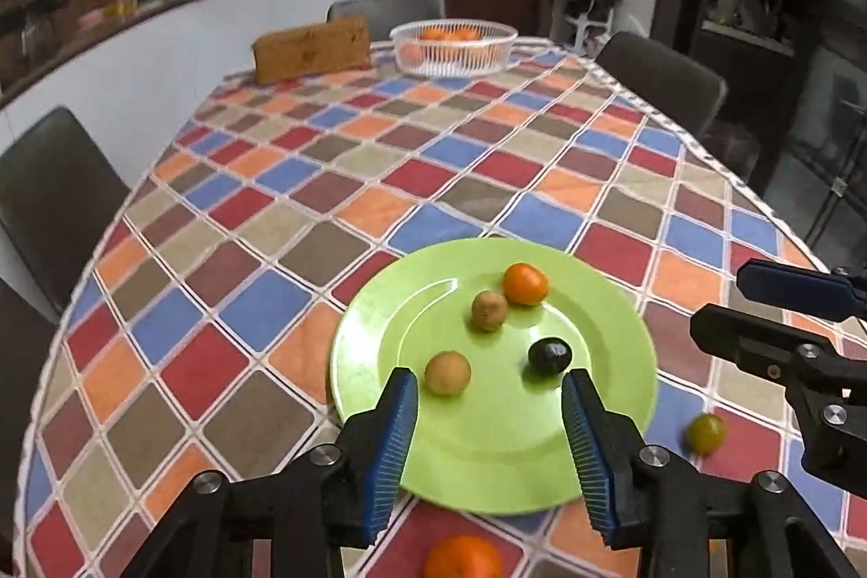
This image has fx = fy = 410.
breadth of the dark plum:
2.9 centimeters
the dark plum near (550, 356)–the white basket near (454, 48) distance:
65.6 centimeters
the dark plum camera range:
25.9 centimeters
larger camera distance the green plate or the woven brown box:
The woven brown box
